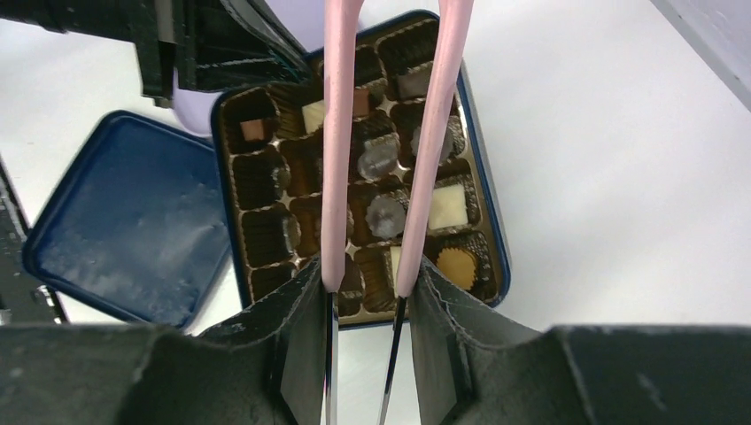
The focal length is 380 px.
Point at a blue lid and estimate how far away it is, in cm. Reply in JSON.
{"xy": [126, 247], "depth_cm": 37.7}
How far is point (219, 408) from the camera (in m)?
0.048
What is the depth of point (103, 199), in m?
0.388
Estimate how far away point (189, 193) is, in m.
0.388
